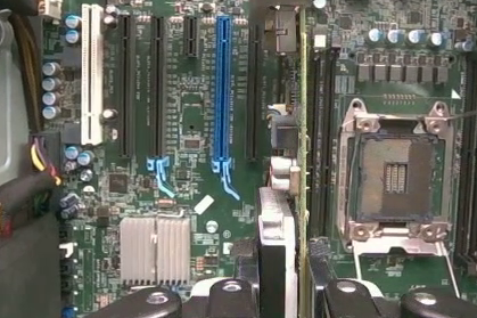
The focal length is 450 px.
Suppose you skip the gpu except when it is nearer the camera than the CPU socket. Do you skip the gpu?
No
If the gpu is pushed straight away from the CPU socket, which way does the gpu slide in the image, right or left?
Left
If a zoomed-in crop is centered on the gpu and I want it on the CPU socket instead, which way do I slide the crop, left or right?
Right
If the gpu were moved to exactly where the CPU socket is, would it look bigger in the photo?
No
